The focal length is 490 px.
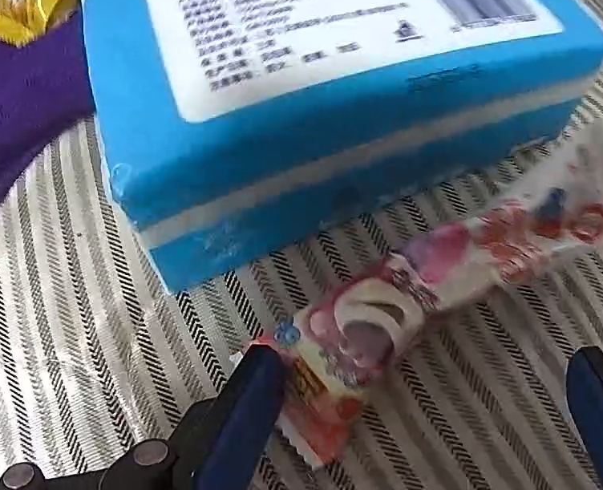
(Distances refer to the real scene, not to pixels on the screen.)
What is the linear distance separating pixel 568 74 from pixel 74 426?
185mm

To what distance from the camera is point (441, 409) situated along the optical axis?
0.13 m

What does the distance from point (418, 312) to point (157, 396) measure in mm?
76

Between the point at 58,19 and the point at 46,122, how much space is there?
0.167 ft

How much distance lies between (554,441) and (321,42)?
12.9 centimetres

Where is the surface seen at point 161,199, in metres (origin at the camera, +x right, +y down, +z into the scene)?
(-0.031, -0.010, 0.105)

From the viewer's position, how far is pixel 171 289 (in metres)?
0.14

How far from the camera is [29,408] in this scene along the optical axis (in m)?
0.13

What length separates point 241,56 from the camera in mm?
110

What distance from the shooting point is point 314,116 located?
0.353 feet

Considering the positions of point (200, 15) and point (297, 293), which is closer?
point (200, 15)

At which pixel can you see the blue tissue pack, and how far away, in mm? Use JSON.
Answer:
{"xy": [330, 54], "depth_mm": 111}

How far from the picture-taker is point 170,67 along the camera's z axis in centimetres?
10.8

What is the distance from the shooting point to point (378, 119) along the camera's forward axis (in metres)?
0.12

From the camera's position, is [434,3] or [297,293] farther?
[297,293]

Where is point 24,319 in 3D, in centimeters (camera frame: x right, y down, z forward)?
(-9.2, 2.4, 14.1)

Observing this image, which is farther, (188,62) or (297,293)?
(297,293)

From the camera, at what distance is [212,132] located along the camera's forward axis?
10.2 cm
